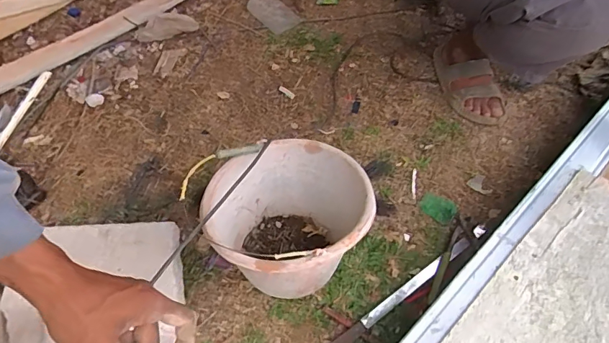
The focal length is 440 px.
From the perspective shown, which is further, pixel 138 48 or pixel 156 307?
pixel 138 48

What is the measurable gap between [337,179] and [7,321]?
1.949ft

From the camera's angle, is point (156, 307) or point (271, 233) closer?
point (156, 307)

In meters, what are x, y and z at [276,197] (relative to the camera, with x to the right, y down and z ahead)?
(-0.056, 0.053, 0.886)

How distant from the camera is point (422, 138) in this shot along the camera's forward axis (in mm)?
1047

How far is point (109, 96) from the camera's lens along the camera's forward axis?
1.177 meters

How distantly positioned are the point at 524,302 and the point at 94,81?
3.819 ft

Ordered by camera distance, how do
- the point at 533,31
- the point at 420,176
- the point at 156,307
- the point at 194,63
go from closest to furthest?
the point at 156,307
the point at 533,31
the point at 420,176
the point at 194,63

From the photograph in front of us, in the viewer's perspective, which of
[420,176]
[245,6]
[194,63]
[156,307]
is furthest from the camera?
[245,6]

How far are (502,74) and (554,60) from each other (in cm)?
31.5

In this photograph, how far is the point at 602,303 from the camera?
665mm

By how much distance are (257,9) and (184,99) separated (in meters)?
0.464

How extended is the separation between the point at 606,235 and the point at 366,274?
1.344ft

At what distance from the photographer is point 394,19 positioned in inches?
52.34

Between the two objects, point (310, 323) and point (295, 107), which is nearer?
point (310, 323)

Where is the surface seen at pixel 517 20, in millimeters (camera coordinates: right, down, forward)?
(382, -270, 790)

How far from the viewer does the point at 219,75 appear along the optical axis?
47.37 inches

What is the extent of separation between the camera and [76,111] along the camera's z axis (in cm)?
114.0

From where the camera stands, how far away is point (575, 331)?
0.636 meters

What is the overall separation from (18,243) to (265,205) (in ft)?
1.919

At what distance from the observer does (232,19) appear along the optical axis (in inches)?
53.82

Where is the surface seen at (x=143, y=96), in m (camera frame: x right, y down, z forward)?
(-0.429, -0.201, 1.178)

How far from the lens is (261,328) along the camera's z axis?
2.571ft
